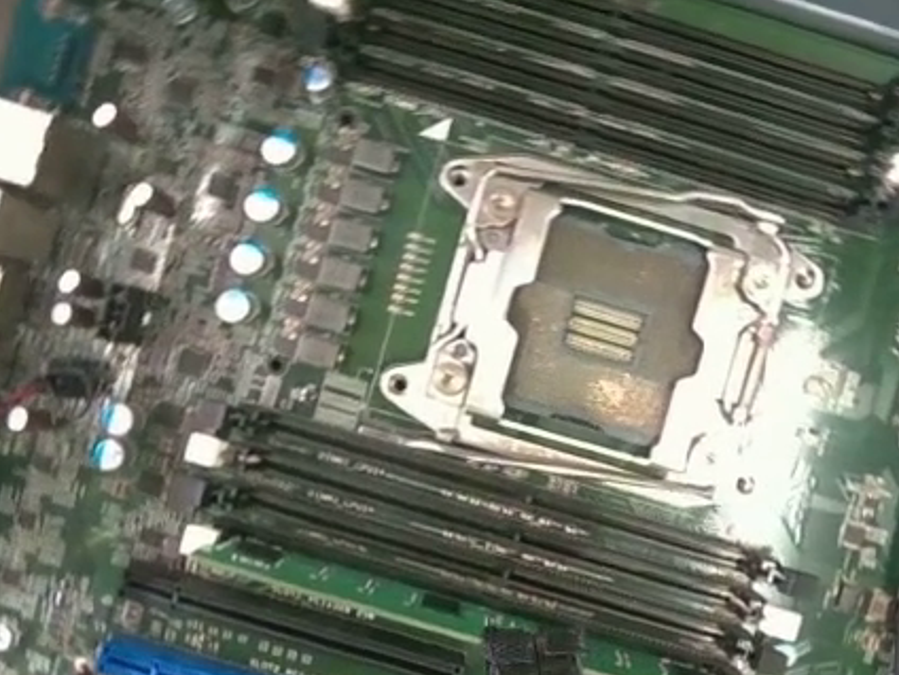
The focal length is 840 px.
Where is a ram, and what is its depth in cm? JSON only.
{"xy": [471, 569], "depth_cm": 21.8}
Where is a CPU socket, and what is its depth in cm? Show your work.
Location: (598, 336)
Opposite edges: (450, 279), (764, 371)
Span in pixels = √((764 - 450)² + (371 - 279)²) = 327 px
True span ≈ 8.4 cm
Distance from the camera = focal length · true span / span in pixels = 840 · 8.4 / 327 = 21.6 cm
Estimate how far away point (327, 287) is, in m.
0.22
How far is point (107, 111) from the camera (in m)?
0.21
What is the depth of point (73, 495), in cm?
22.1
